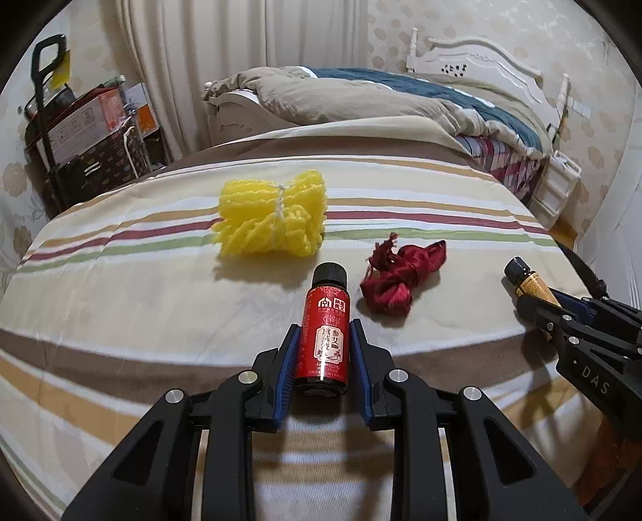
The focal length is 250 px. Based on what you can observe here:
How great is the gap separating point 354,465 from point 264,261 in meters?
0.137

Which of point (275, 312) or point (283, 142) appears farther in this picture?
point (283, 142)

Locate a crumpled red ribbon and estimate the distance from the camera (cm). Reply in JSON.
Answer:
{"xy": [397, 277], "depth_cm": 13.7}

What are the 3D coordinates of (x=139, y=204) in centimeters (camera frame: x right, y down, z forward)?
(-21.1, -7.6, 21.9)

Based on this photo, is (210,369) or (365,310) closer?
(210,369)

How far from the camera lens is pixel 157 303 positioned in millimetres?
140

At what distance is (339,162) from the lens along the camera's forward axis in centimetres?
26.2

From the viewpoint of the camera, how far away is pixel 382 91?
1.317 feet

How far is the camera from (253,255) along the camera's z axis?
169 millimetres

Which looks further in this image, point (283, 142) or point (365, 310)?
point (283, 142)

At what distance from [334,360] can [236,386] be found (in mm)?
43

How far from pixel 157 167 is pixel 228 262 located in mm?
1699

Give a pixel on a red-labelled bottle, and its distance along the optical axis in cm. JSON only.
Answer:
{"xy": [327, 305], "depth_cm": 11.5}

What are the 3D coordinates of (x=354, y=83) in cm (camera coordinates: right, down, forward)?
(7.8, -45.4, 47.2)

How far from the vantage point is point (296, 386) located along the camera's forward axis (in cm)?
9.6

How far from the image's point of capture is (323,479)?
0.267ft

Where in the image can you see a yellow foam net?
[275,219]

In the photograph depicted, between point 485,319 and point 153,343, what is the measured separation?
214mm

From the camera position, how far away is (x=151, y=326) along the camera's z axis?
0.422 feet

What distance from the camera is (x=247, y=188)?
0.141 meters
